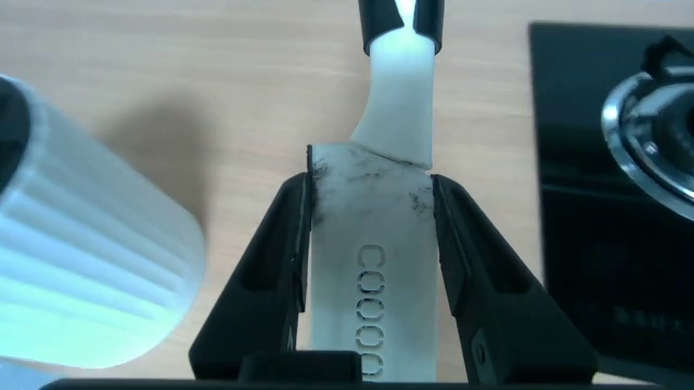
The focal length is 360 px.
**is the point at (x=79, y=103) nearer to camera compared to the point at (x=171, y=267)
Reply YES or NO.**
NO

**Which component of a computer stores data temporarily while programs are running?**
Random-access memory (RAM)

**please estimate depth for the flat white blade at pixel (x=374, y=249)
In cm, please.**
11.9

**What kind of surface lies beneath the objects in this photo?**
The objects are on a light surface that looks like pale wood.

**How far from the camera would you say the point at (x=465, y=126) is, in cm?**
43.7

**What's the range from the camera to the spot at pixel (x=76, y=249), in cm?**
21.1

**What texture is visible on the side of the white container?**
Parallel ridges

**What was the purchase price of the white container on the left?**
The price of the container cannot be determined from the photo.

